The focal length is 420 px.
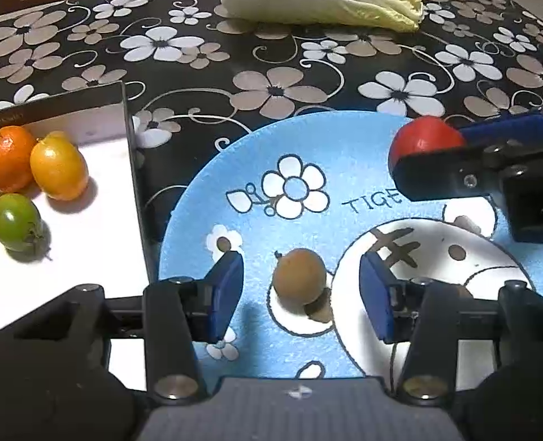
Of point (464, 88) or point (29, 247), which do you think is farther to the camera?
point (464, 88)

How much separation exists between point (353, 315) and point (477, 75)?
28.3 centimetres

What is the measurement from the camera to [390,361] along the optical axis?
7.22 inches

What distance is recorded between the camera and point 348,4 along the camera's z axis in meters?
0.36

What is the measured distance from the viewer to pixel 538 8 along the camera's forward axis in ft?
5.73

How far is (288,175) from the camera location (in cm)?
24.3

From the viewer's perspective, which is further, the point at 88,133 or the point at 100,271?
the point at 88,133

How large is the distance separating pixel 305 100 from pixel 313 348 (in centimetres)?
19.4

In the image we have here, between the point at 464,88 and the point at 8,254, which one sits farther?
the point at 464,88

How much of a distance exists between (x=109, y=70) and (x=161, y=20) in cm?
9.9

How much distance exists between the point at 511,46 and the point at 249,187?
1.242 ft

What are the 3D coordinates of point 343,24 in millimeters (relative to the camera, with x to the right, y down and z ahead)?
(72, -198, 392)

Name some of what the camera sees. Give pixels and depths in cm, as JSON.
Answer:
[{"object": "white floor", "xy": [100, 237], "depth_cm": 22.2}, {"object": "small brown fruit", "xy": [299, 276], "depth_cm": 18.8}, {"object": "blue round mat", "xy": [348, 158], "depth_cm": 25.1}, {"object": "flowered black tablecloth", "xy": [189, 52], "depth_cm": 35.1}]

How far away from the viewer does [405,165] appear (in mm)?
157

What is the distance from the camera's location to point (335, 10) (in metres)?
0.36

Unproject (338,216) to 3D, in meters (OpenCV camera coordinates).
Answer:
(0.038, -0.002, 0.236)

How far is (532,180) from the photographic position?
0.285 feet

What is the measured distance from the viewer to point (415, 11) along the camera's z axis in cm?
37.1
